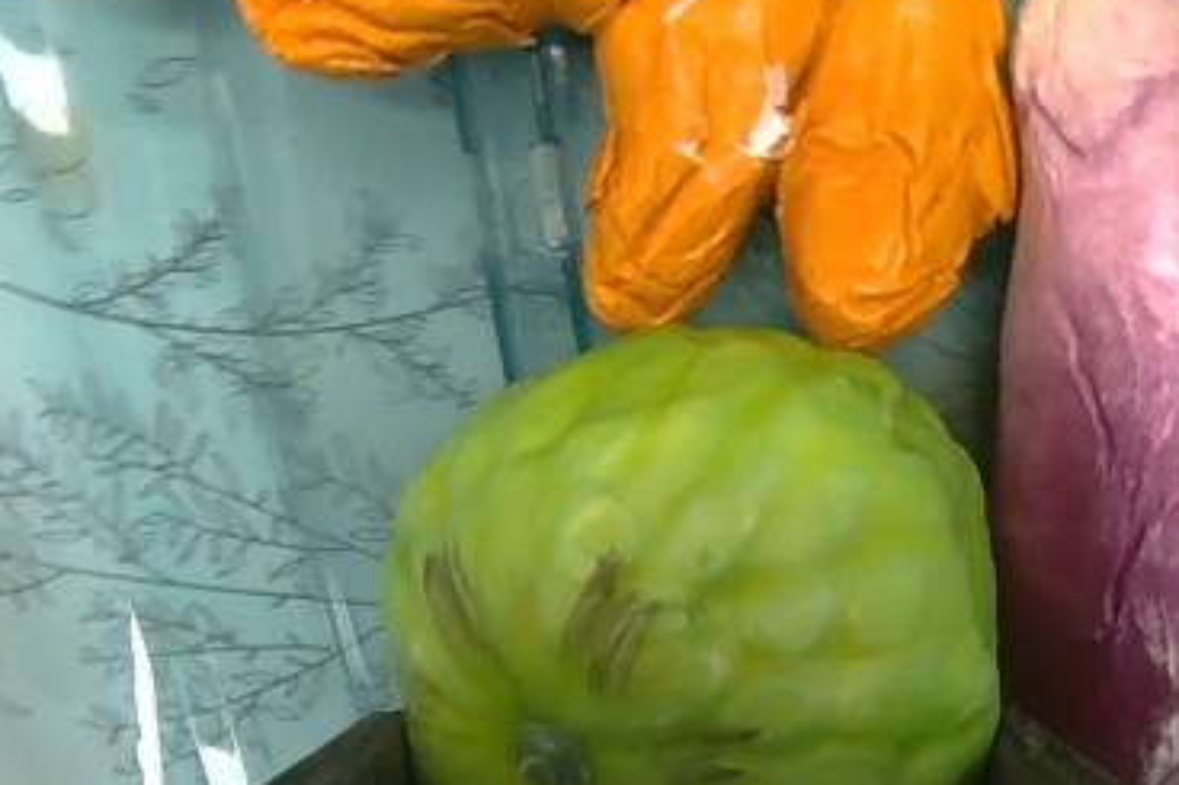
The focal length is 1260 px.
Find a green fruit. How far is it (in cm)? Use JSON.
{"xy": [690, 597], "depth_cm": 11.6}
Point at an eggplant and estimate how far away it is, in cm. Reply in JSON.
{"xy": [1151, 517], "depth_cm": 14.8}
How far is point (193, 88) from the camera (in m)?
0.186
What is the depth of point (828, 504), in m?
0.120
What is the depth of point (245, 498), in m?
0.207
